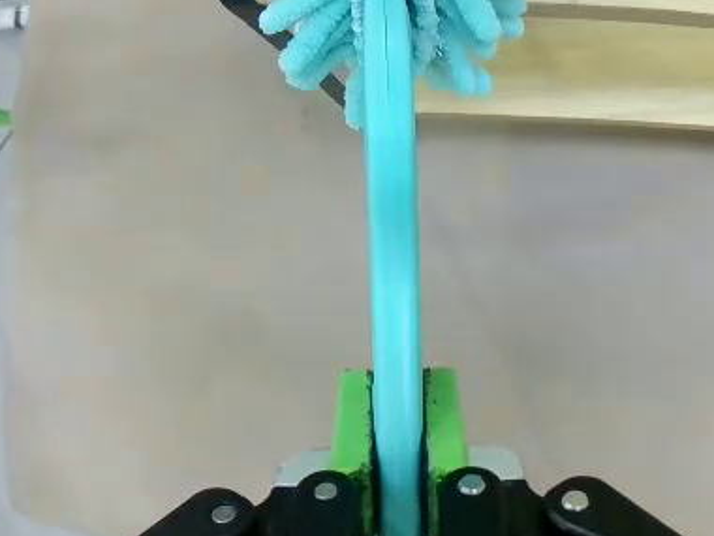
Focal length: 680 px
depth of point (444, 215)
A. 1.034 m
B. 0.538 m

B

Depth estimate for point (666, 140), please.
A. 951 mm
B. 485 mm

B

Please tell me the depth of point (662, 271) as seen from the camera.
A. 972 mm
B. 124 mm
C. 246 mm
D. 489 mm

D

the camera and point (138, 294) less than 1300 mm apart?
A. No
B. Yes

B

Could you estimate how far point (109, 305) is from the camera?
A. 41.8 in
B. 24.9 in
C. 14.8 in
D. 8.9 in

B

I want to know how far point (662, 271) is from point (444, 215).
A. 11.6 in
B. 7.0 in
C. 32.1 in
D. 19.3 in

B

